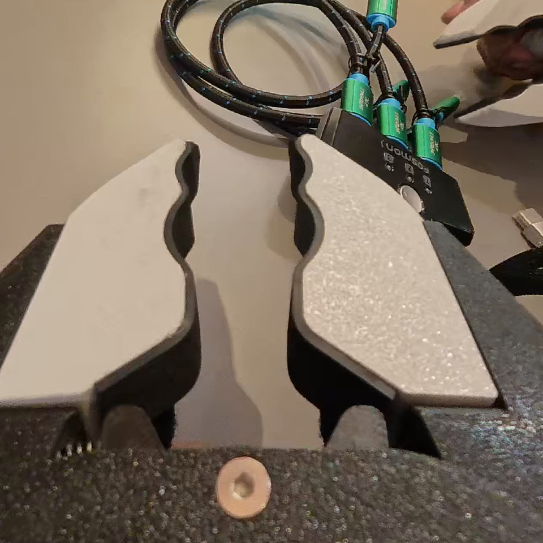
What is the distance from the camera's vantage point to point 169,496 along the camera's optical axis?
0.179ft

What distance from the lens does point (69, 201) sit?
0.176 metres

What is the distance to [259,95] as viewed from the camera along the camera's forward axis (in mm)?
217

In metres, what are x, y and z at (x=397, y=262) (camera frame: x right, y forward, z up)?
(0.023, 0.087, 0.003)

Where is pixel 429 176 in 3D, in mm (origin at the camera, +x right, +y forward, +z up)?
(79, 229, 50)

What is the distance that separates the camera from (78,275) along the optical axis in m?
0.081

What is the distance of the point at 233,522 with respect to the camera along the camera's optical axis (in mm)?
54

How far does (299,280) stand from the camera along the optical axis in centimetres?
8.4

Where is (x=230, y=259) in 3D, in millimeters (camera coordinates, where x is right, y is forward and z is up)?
(-18, 196, 8)

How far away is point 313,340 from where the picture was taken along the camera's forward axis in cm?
7.4

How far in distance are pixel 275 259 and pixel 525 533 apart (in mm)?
156

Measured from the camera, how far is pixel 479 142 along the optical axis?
31.1cm

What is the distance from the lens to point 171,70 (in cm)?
22.7

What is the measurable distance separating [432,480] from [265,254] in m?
0.152
